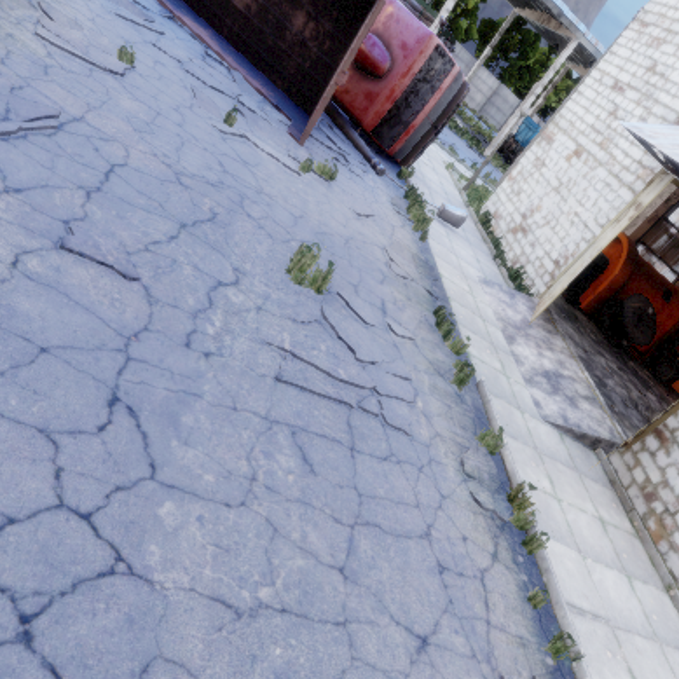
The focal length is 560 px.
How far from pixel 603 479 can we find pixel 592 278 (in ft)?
31.5

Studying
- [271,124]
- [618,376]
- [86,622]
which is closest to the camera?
[86,622]

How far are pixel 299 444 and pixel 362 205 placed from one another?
8.03 metres

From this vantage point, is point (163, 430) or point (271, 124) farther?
point (271, 124)

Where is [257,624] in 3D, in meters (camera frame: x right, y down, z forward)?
(-0.57, 1.98, 3.69)

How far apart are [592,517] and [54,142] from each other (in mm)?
8630

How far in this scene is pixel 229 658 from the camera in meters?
3.40

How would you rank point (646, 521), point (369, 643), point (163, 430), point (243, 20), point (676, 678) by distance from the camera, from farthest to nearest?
1. point (243, 20)
2. point (646, 521)
3. point (676, 678)
4. point (163, 430)
5. point (369, 643)

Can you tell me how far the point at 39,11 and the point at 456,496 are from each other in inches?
376

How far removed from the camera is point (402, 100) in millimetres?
17377

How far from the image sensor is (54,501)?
12.0ft

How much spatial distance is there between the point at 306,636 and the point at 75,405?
242 cm

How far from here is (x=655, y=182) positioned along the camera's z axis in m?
12.5

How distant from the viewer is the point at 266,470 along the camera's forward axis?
489 cm

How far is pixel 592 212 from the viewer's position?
14.6 meters

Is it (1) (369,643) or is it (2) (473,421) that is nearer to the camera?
(1) (369,643)

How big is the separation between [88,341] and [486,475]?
15.8ft

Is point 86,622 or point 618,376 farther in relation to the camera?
point 618,376

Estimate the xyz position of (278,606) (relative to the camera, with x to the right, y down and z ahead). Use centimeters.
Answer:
(-45, 196, 389)

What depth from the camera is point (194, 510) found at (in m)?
4.16

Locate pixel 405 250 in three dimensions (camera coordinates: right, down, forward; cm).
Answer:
(142, -177, 1192)

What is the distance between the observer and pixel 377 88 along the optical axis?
1576 cm

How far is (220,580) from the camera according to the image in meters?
3.81
